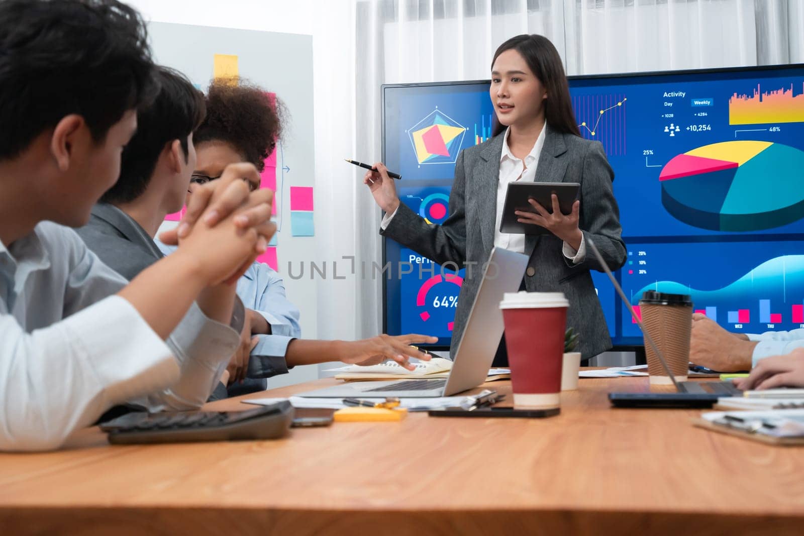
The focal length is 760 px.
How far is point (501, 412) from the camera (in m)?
0.804
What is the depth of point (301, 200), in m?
3.354
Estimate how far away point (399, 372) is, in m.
1.521
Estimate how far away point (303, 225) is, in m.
3.375
